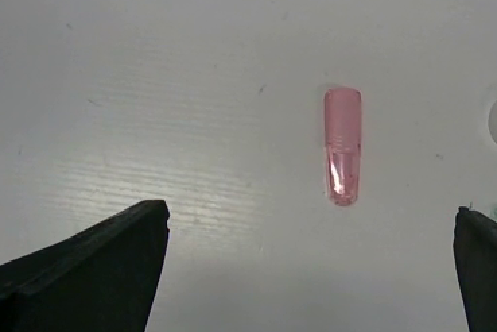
What's the camera depth reading for the short pink stub near (342, 101)? -> Its depth is about 38.4 centimeters.
Estimate the short pink stub near (342, 101)'s real width, not how big it looks in the image. -> Somewhere near 2.4 centimeters.
From end to end, how long is the short pink stub near (342, 101)? -> I'd guess 8.5 centimeters.
